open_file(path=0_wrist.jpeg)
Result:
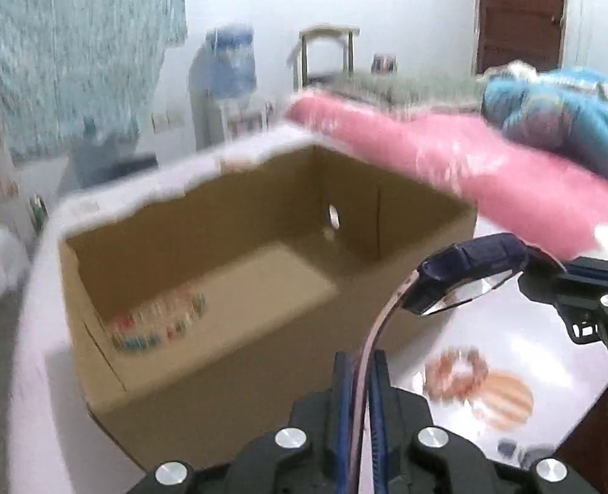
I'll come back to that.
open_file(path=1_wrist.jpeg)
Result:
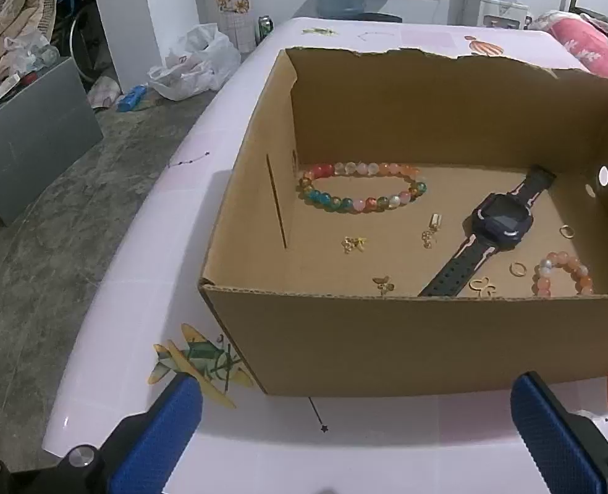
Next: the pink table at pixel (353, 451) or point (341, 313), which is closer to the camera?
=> point (341, 313)
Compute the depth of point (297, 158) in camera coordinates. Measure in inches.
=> 12.6
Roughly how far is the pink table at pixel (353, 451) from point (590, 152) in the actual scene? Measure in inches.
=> 13.3
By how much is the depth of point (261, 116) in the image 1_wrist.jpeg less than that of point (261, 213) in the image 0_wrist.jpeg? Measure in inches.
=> 8.9
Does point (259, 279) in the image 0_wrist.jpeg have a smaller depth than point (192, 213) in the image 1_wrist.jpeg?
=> no
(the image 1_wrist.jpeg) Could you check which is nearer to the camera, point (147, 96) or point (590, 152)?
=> point (590, 152)
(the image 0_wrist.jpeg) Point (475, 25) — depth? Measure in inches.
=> 95.5
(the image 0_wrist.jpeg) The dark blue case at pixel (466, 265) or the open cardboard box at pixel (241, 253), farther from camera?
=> open cardboard box
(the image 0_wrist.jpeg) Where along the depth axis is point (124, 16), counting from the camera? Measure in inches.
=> 60.0
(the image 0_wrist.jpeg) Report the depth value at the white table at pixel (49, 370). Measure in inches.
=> 12.0
